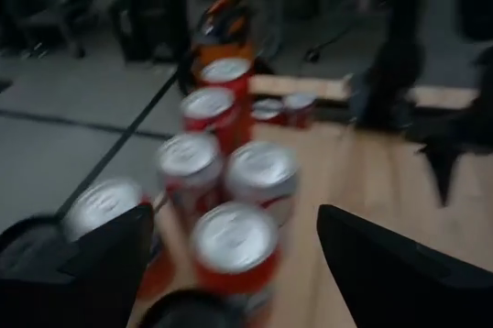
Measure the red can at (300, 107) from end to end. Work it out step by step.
True size ≈ 6.4 cm
Edge pixels: (300, 93), (300, 127)
Apparent size = 127 − 93 = 34 px
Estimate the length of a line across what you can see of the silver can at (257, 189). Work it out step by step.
True size ≈ 5.7 cm
Edge pixels: (225, 184), (294, 196)
Apparent size = √((294 − 225)² + (196 − 184)²) = 70 px
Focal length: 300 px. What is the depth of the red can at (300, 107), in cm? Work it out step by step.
Depth = focal length × true size / apparent size = 300 × 6.4 / 34 = 56.5 cm
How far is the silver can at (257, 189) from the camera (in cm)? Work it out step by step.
Depth = focal length × true size / apparent size = 300 × 5.7 / 70 = 24.4 cm
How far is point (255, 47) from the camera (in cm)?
252.3
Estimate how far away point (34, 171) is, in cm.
190.3
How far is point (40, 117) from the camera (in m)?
2.351
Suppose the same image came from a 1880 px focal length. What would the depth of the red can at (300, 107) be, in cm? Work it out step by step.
Depth = focal length × true size / apparent size = 1880 × 6.4 / 34 = 353.9 cm
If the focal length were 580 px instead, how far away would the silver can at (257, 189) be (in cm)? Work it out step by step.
Depth = focal length × true size / apparent size = 580 × 5.7 / 70 = 47.2 cm
